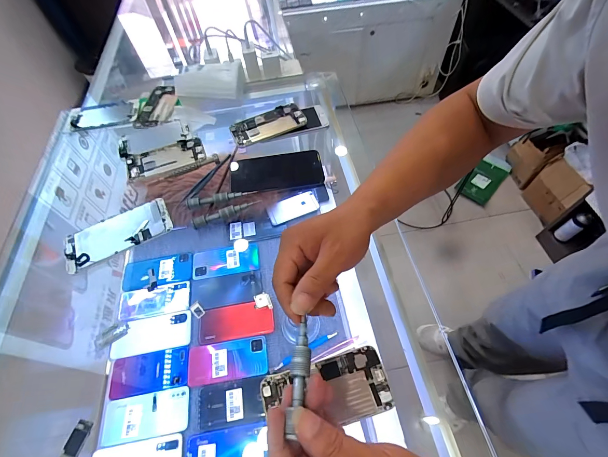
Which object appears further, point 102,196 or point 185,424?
point 102,196

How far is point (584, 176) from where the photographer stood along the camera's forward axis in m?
1.223

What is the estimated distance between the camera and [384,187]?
330 mm

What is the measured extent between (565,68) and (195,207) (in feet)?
1.523

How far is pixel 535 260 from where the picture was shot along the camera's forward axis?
1.297m

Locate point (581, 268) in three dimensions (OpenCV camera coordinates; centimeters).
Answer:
(49.5, 7.1, 52.4)

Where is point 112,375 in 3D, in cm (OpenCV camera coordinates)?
(-37.7, 29.0, 57.9)

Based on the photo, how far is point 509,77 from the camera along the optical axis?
1.014 feet

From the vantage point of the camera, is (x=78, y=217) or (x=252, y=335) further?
(x=78, y=217)

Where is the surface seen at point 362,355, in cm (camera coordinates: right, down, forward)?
(6.8, 14.6, 33.8)

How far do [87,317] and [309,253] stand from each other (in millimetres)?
2005

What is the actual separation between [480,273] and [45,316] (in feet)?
6.805

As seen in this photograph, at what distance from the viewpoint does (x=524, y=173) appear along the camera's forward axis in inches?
58.11

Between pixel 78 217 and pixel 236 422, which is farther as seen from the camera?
pixel 78 217

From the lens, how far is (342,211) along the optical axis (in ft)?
1.018

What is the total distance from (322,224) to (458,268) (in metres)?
1.230

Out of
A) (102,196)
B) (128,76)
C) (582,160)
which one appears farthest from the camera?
(102,196)

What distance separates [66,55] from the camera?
6.031ft

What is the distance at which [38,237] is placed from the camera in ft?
4.905

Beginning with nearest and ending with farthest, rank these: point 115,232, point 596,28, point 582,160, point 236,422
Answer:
point 596,28
point 115,232
point 236,422
point 582,160

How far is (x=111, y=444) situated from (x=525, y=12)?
207.8cm

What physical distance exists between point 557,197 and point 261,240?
1.395 m

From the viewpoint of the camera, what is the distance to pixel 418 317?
1.207 m
